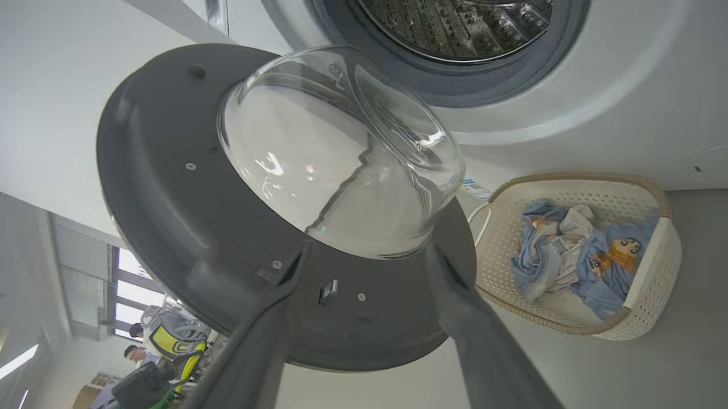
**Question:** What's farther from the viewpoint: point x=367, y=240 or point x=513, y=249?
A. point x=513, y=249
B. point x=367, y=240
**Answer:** A

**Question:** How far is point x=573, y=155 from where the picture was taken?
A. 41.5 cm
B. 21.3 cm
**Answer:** A

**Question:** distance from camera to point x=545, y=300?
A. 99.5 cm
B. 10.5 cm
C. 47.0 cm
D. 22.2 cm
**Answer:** C

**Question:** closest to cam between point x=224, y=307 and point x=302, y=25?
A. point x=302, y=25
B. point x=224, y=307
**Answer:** B

